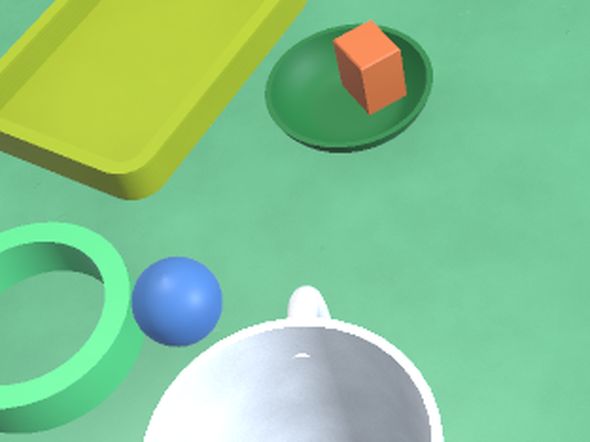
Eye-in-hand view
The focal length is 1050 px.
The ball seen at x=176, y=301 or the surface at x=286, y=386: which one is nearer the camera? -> the surface at x=286, y=386
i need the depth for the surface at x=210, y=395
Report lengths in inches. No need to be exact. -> 14 inches
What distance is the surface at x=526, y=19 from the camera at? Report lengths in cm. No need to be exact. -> 56 centimetres
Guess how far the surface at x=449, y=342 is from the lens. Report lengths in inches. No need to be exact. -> 18 inches
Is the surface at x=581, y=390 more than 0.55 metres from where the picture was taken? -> no
